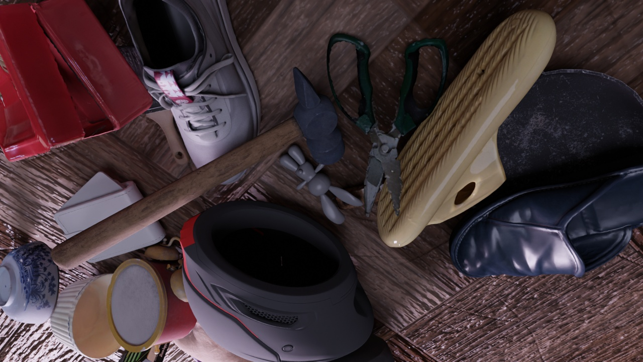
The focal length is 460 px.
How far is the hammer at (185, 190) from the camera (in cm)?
47.5
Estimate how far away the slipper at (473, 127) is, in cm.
46.0
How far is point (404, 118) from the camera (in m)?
0.46
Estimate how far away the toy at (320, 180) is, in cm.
55.7
